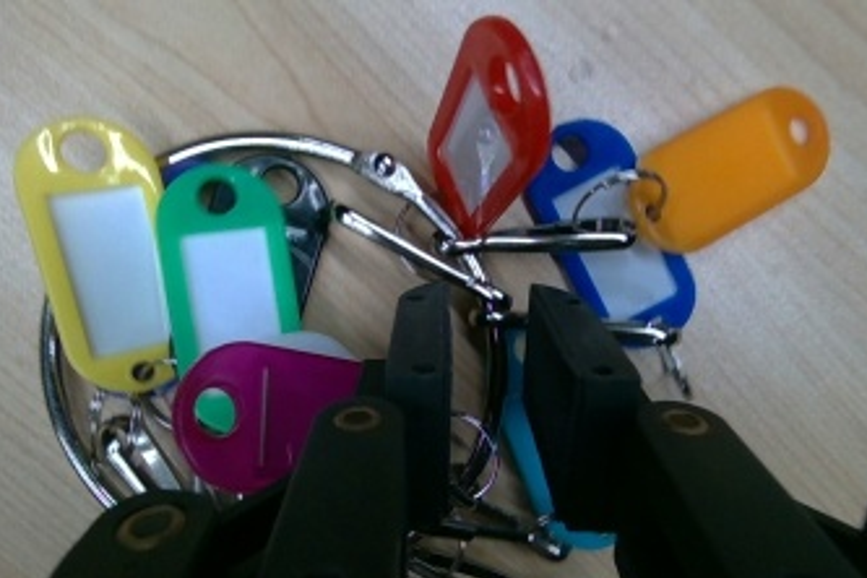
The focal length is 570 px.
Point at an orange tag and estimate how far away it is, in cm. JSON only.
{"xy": [730, 162], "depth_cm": 11.3}
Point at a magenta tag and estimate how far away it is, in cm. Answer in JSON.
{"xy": [261, 412], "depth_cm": 9.6}
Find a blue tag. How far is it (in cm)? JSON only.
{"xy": [620, 277], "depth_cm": 11.4}
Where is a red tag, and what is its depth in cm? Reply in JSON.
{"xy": [490, 123], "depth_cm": 7.8}
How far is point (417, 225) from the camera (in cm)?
11.3
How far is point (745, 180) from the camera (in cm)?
11.4
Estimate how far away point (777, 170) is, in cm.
11.4
